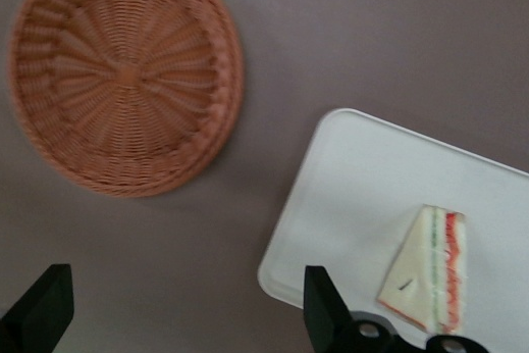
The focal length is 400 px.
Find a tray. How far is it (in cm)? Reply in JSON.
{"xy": [340, 200], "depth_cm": 49.5}
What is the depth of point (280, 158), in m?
0.500
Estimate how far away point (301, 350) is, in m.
0.538
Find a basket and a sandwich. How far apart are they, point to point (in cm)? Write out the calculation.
Basket: at (127, 69), depth ~ 49.6 cm
Sandwich: at (431, 265), depth ~ 49.0 cm
Offset across the image ~ 45.2 cm
Depth offset = 49.6 - 49.0 = 0.6 cm
Distance = sqrt(offset across the image**2 + depth offset**2) = sqrt(45.2**2 + 0.6**2) = 45.2 cm
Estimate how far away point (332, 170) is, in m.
0.491
